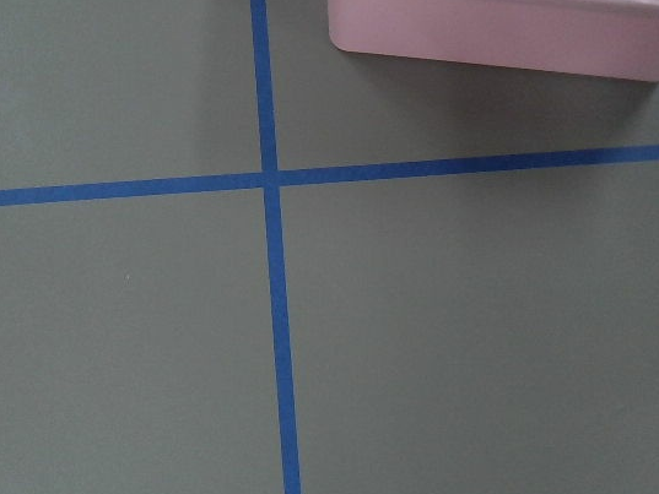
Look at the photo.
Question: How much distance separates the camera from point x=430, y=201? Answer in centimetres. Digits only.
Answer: 36.2

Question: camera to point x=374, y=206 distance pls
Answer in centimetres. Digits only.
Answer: 36.0

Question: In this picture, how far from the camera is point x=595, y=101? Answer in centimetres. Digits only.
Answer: 37.4

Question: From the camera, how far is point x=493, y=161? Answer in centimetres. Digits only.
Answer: 36.7

